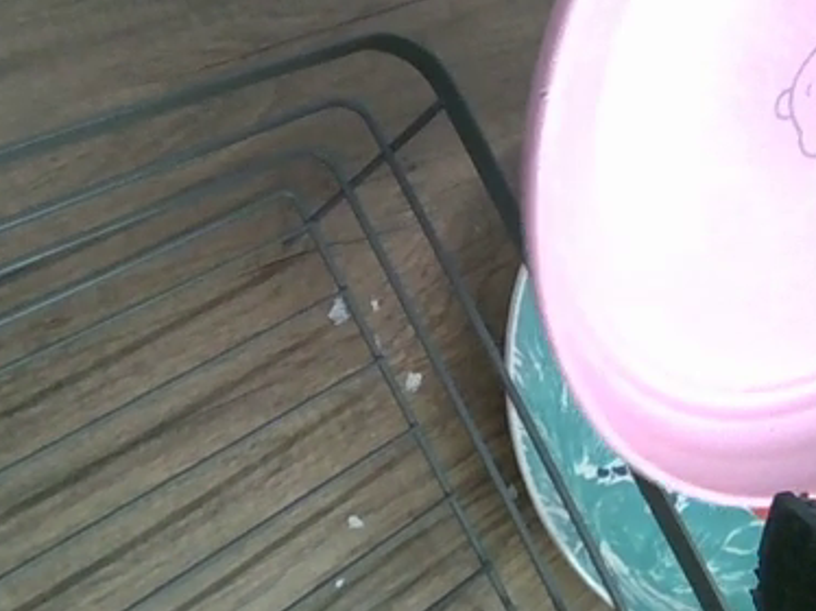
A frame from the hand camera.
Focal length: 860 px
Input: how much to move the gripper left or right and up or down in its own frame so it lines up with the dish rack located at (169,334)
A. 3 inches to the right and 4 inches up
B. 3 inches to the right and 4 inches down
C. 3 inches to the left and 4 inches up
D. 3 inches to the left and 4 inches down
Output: D
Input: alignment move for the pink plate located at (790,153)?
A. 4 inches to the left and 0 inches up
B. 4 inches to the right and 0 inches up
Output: B
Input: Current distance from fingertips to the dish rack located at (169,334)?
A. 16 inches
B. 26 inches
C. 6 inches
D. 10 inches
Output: D
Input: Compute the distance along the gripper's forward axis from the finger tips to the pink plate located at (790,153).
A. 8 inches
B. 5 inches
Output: B
